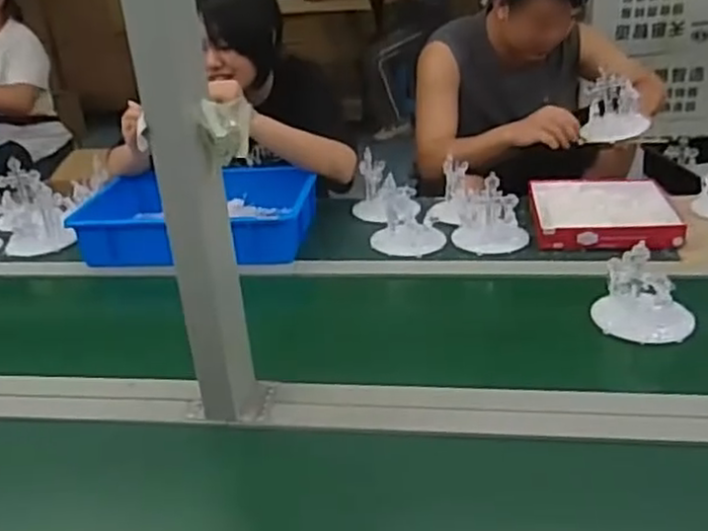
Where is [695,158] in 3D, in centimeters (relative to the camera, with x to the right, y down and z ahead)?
(101.7, -31.9, 207.9)

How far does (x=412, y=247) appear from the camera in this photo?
1.203 meters

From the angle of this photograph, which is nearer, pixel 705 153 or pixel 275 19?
pixel 275 19

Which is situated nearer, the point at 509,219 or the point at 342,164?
the point at 509,219

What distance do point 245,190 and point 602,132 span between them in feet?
2.433

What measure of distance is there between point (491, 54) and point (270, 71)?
51.4cm

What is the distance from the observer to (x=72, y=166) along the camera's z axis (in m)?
2.180

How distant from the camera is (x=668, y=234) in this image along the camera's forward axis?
1157 mm

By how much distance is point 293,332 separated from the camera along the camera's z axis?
1270 mm

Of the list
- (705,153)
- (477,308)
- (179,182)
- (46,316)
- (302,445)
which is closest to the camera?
(179,182)

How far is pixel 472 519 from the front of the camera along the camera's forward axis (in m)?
0.767

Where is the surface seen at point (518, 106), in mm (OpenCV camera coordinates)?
(390, -377, 1649)

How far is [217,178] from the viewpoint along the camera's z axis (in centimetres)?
75.4

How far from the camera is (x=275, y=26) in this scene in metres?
1.390

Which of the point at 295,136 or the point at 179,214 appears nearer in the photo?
the point at 179,214

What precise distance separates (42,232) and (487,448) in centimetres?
96.8

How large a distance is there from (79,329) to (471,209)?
2.736 ft

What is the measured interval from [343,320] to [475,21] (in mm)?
762

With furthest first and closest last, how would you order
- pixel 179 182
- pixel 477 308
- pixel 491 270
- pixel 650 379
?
pixel 477 308
pixel 491 270
pixel 650 379
pixel 179 182

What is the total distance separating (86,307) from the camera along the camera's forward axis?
1.412m

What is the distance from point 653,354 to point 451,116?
80.2cm

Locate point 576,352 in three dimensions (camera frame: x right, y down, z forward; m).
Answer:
(0.393, 0.155, 1.235)

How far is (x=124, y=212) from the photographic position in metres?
1.310
